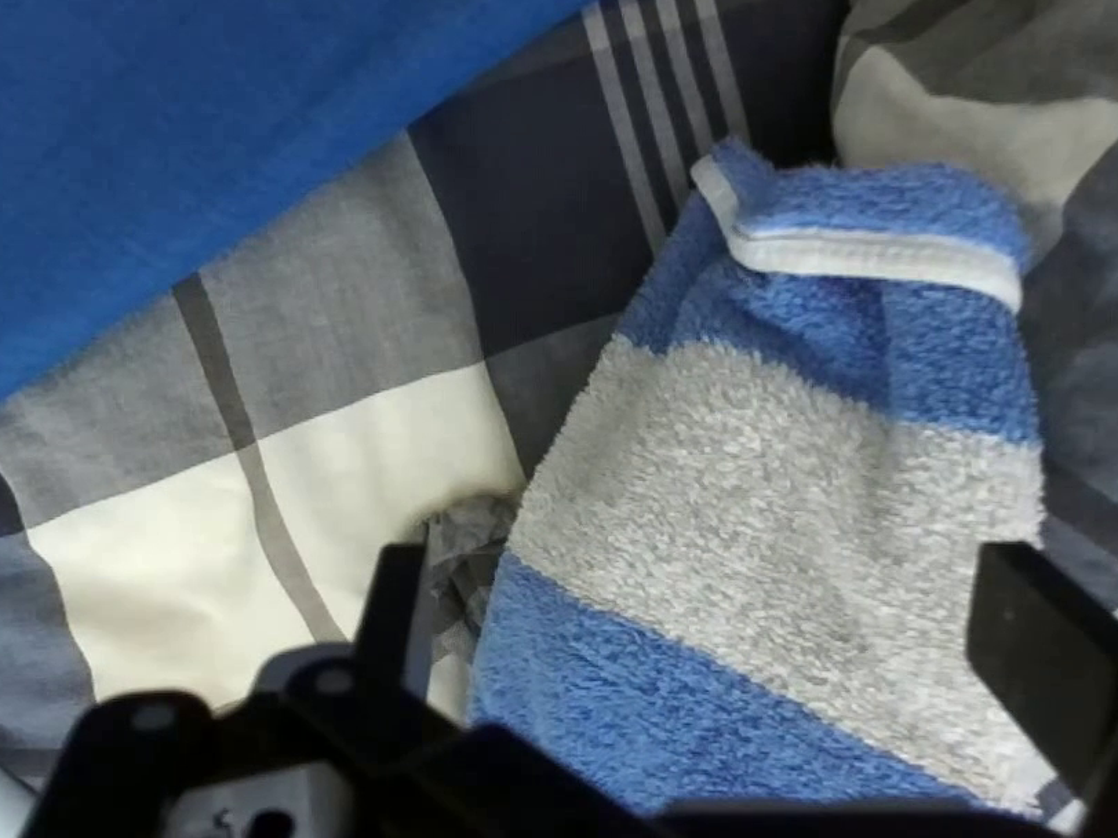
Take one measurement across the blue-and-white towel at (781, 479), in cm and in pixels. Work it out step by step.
Real size ~ 12.3 cm
Endpoints: (537, 469), (1040, 490)
Size in the image = sqrt((1040 - 537)**2 + (490 - 469)**2) = 503 px
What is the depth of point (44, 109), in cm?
24.5
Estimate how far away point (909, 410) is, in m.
0.204
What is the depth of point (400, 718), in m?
0.107
